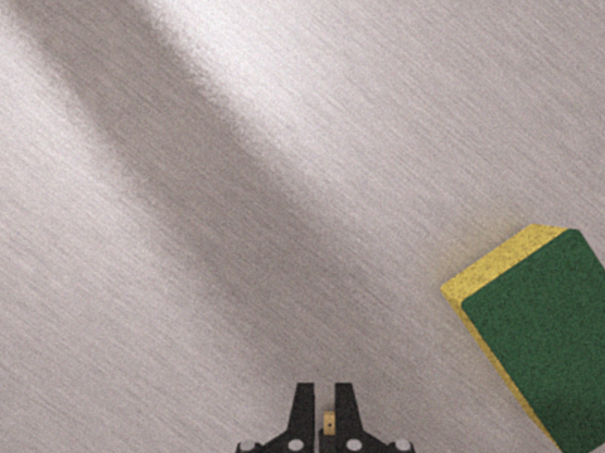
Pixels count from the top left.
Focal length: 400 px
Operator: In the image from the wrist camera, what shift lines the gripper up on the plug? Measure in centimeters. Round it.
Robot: 0 centimeters to the right, 6 centimeters down
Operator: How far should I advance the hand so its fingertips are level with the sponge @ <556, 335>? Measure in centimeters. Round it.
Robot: about 3 centimeters
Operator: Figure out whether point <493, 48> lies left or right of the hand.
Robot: right
